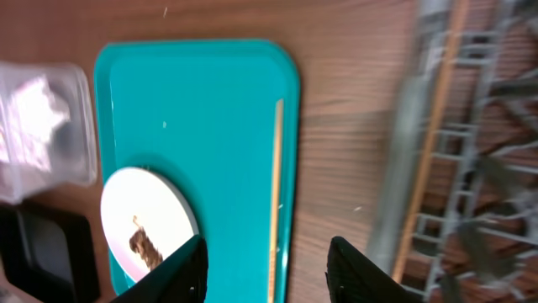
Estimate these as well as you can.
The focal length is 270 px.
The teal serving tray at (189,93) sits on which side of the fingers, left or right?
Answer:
left
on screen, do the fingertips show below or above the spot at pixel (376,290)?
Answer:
above
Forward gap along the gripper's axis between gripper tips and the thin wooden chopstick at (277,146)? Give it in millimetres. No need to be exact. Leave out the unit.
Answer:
190
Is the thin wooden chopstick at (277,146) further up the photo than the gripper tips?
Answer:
yes
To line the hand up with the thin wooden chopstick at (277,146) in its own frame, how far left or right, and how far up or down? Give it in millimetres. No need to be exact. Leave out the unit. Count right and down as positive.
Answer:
10, 44
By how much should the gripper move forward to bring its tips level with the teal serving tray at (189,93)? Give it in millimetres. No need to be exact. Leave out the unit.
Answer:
253
